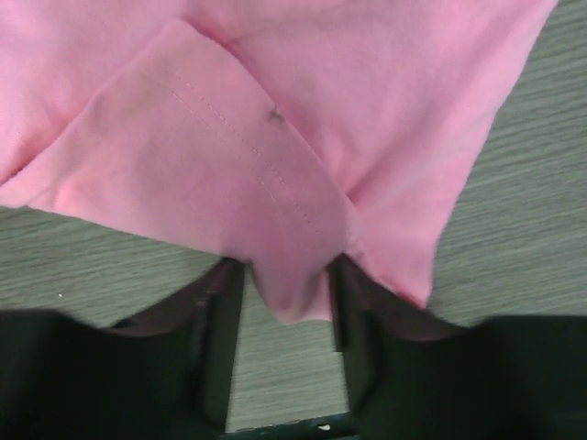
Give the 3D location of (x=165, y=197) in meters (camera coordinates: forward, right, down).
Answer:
(0.135, -0.049, -0.008)

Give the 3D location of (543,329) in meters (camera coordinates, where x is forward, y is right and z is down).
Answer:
(0.034, 0.024, 0.010)

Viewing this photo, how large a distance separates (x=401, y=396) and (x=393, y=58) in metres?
0.102

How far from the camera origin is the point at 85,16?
0.112m

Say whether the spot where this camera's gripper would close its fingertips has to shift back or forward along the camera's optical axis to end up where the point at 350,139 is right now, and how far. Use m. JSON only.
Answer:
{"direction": "back", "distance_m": 0.020}

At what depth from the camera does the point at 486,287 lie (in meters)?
0.159

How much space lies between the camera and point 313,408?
19.0 cm

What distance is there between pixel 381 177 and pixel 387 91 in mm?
30

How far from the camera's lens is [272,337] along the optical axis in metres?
0.170

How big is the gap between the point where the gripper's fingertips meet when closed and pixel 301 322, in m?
0.034

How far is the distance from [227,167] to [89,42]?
59mm

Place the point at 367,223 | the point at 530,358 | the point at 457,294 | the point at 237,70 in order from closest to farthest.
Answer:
the point at 530,358
the point at 237,70
the point at 367,223
the point at 457,294

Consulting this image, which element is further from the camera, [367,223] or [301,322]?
[301,322]

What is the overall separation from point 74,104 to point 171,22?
0.045 m

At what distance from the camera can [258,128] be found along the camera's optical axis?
4.99 inches

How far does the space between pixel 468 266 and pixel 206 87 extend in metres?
0.128

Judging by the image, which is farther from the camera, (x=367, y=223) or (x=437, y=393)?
(x=367, y=223)

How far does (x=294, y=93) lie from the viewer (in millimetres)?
123

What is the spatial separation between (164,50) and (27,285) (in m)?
0.122

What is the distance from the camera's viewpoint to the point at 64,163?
0.129 metres

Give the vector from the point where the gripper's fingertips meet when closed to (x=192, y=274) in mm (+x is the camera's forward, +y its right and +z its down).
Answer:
(6, -42, 6)

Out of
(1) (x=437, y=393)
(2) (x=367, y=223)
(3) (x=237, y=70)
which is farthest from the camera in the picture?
(2) (x=367, y=223)

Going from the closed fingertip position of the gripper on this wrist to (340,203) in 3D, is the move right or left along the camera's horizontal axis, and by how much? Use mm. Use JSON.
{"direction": "right", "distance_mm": 20}

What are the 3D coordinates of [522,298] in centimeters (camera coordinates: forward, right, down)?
(16.2, 10.3, 3.6)

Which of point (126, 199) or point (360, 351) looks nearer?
point (360, 351)

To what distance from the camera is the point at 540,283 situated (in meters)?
0.159

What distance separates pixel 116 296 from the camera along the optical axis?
16.1 centimetres
